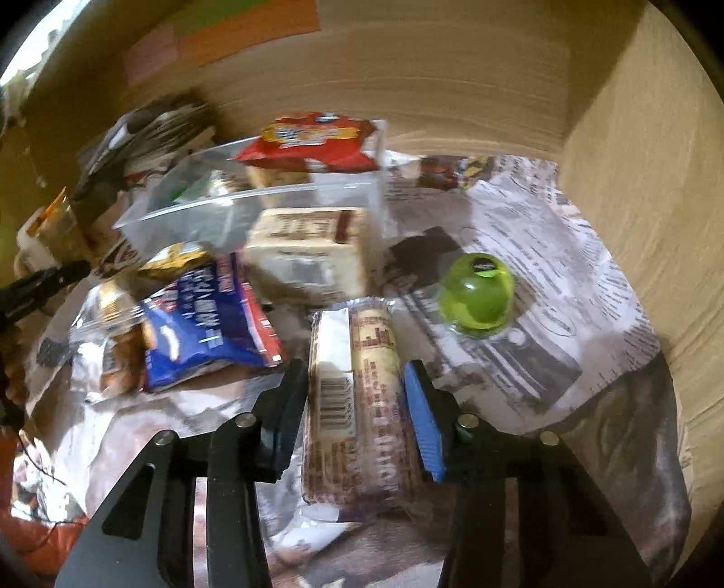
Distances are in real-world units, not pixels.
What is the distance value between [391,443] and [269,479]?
0.04 metres

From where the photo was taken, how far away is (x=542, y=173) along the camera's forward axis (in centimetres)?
28.0

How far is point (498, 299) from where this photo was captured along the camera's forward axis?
0.469 feet

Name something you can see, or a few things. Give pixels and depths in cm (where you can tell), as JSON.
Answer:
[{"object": "blue snack bag", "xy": [208, 317], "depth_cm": 13.5}, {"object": "green jelly cup", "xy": [478, 294], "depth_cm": 14.5}, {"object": "wooden side panel", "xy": [643, 226]}, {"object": "red snack bag", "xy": [317, 143], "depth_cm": 15.5}, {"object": "brown-and-cream wrapped biscuit bar", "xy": [358, 398], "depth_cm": 10.6}, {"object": "clear plastic box", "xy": [254, 199]}]

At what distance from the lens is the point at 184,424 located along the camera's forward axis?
0.433 feet

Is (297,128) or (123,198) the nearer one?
(297,128)

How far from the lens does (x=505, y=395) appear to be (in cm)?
11.9

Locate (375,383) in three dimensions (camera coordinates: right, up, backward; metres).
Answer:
(0.009, -0.034, -0.112)

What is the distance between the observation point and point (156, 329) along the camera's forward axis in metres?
0.13

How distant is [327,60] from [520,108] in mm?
247

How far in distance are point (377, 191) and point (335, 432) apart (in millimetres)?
130

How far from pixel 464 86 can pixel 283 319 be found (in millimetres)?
330

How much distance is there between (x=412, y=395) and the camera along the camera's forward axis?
0.328ft

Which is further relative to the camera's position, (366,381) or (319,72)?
(319,72)

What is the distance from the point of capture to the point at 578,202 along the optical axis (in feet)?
0.76

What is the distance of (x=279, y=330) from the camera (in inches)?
6.68

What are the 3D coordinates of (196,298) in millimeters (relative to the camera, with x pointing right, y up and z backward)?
(-89, 1, -140)

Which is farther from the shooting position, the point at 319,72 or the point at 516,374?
the point at 319,72
